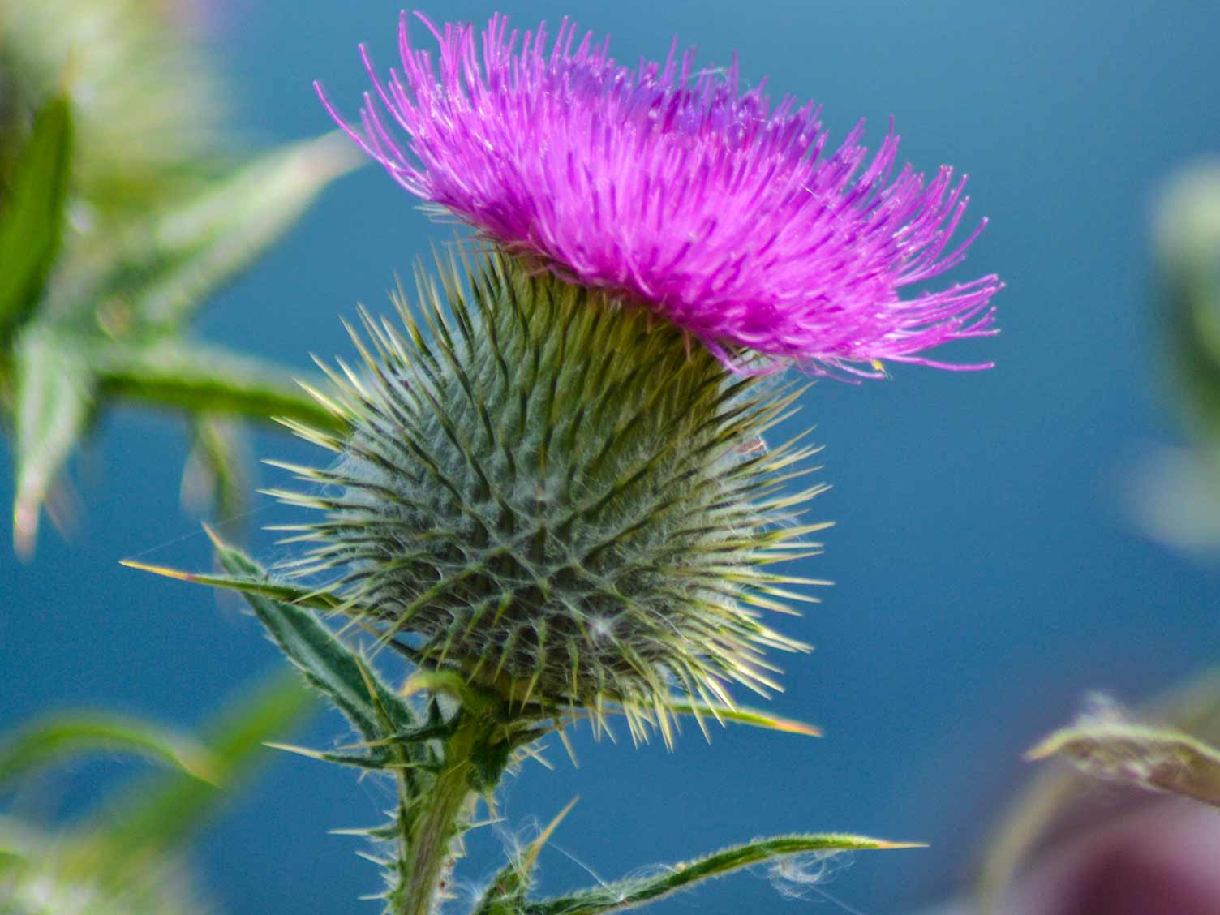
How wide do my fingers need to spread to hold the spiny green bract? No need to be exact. Best guess: 3 centimeters.
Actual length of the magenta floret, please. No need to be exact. Around 4 centimeters long.
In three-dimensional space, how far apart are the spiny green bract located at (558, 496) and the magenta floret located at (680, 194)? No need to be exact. Just about 2 centimeters.
